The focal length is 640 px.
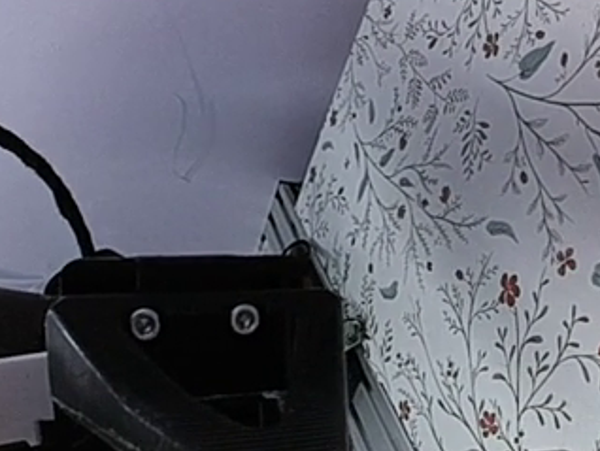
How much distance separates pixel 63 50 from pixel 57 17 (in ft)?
0.113

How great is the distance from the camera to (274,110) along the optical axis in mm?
711

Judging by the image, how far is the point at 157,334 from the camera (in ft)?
0.427

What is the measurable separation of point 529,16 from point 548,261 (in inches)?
6.11

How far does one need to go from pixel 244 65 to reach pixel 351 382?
1.171 feet

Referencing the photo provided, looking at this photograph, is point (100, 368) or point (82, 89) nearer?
point (100, 368)

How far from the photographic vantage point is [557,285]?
31.1 centimetres

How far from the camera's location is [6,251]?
71.2 centimetres

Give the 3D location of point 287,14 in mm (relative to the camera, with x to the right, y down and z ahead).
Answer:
(-15, -223, 658)

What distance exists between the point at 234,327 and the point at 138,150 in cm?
59.4

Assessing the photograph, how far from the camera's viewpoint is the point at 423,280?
43.2 centimetres

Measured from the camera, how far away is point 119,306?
5.15 inches

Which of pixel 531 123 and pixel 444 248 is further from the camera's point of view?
pixel 444 248

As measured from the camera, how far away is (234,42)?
25.96 inches

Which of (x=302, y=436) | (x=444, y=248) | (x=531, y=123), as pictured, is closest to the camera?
(x=302, y=436)

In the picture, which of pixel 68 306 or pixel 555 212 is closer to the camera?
pixel 68 306

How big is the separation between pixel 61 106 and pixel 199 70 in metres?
0.153

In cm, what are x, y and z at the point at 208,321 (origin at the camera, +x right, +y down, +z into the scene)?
(-1.9, 2.0, 13.3)

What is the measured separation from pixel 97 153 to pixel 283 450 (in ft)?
2.131

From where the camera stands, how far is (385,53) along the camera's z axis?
1.783 feet

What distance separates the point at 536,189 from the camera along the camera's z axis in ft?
1.108

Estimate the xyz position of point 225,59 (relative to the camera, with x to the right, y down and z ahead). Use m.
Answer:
(-0.080, -0.176, 0.667)

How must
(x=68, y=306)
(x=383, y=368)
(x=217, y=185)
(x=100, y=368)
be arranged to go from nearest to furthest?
(x=100, y=368), (x=68, y=306), (x=383, y=368), (x=217, y=185)
